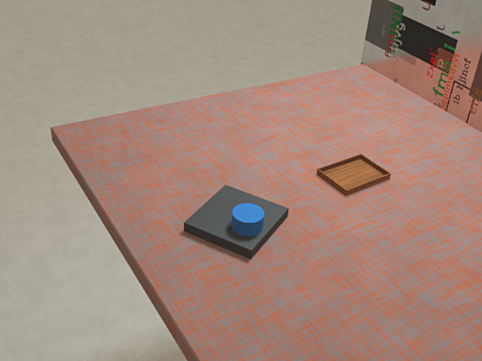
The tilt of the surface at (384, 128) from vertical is 90°.
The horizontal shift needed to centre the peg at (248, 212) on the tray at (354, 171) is 9.2 inches.
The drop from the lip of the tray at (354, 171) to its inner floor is 0.4 inches.
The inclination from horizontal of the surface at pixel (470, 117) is 90°.
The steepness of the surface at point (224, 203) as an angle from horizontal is 0°.
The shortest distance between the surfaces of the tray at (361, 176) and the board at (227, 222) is 4.3 inches.
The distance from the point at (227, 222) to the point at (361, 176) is 10.3 inches.
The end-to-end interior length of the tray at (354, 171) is 3.7 inches.
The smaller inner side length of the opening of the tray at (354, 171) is 2.6 inches.
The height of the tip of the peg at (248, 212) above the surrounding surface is 0.9 inches.
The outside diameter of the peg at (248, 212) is 1.7 inches.
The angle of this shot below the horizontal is 34°.
